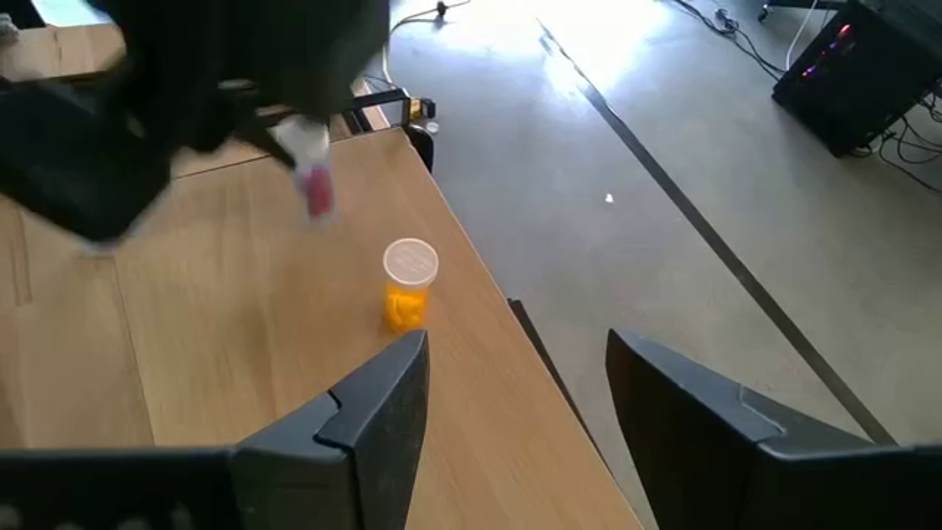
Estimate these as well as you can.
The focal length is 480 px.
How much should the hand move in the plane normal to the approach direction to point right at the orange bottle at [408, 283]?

Left 44 millimeters / down 30 millimeters

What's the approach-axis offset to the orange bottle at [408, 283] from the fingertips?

108 millimeters

